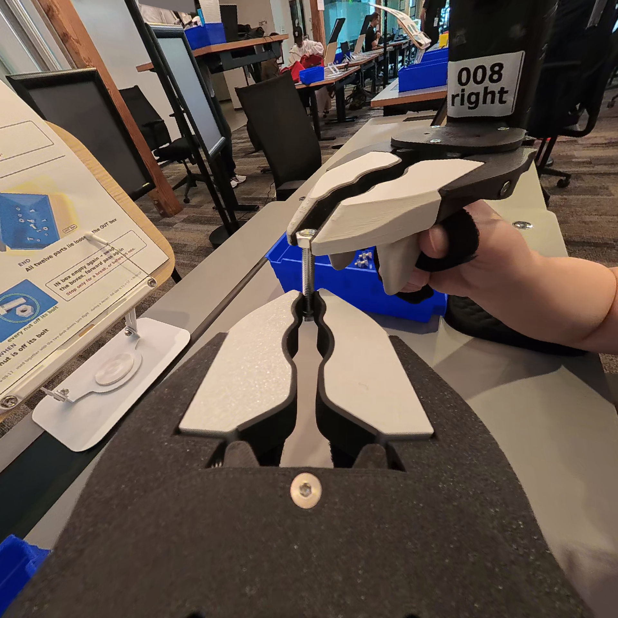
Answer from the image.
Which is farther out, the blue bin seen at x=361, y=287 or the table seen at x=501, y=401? blue bin
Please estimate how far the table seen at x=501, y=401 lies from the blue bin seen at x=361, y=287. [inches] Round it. 9
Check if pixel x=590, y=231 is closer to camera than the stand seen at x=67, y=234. No.
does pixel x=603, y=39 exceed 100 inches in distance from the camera No.
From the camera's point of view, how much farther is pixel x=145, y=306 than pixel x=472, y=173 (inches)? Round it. 66
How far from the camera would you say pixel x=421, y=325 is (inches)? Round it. 16
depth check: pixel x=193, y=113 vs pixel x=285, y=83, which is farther pixel x=285, y=83
